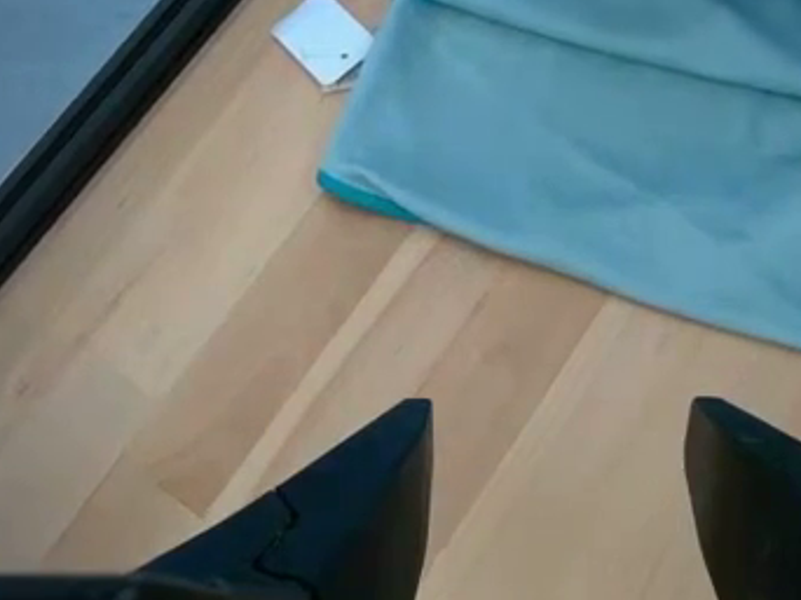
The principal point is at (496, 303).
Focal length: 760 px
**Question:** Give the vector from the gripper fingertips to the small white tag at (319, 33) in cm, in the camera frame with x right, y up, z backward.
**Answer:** (-9.8, 15.3, -26.8)

